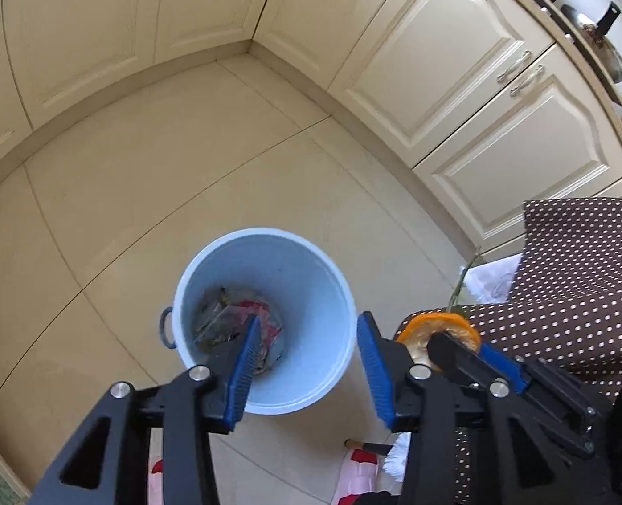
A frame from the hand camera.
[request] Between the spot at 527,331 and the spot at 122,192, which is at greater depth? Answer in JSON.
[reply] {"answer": "spot at 122,192"}
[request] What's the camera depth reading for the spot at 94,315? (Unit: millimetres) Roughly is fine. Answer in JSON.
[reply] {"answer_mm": 433}
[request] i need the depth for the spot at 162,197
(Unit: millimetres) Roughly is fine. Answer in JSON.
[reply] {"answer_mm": 586}
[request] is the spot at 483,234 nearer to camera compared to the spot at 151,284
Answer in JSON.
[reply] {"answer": false}
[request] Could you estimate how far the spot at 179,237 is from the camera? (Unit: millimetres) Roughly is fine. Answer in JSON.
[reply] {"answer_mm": 573}
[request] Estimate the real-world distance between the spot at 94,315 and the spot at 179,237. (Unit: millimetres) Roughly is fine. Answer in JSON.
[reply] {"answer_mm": 270}
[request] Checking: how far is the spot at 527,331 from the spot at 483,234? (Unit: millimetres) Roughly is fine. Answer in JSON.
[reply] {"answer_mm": 737}
